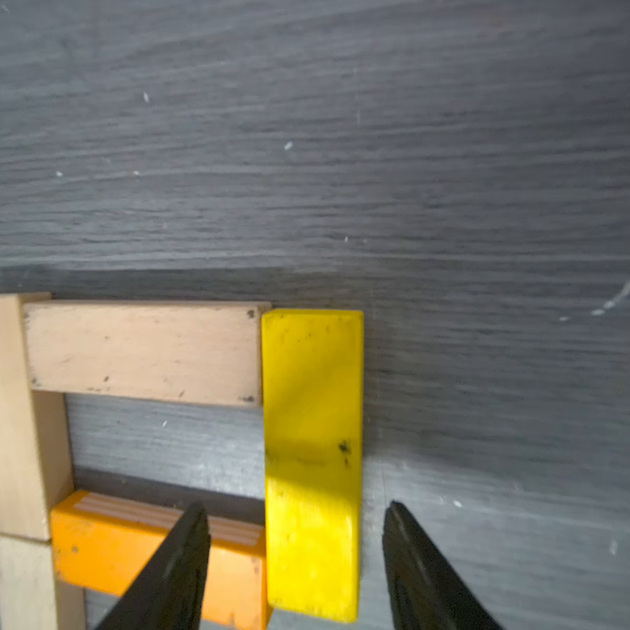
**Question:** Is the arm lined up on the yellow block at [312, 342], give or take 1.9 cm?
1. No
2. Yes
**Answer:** 1.

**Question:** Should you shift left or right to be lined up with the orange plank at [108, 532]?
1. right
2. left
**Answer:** 2.

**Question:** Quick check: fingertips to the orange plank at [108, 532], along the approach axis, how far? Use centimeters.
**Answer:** 1.9 cm.

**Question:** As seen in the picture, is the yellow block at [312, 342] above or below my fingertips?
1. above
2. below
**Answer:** 1.

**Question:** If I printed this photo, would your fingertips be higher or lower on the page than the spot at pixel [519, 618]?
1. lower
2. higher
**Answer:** 2.

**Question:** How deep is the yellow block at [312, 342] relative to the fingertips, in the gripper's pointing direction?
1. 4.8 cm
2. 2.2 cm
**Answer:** 2.

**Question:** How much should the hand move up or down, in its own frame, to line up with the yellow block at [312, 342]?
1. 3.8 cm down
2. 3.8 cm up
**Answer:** 2.

